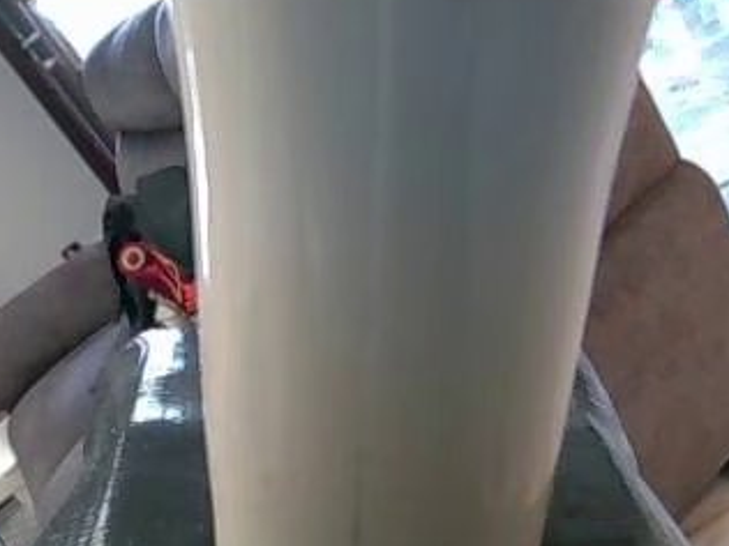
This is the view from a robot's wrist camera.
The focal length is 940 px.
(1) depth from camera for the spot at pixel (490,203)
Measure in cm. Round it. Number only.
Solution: 6
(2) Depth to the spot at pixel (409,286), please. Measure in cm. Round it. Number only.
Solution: 6
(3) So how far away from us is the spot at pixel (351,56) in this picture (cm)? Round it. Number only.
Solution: 6
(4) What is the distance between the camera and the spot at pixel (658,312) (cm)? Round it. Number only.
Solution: 97
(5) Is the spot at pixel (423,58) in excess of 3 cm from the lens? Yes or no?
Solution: Yes.
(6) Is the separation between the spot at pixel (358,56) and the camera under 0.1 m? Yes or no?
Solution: Yes.
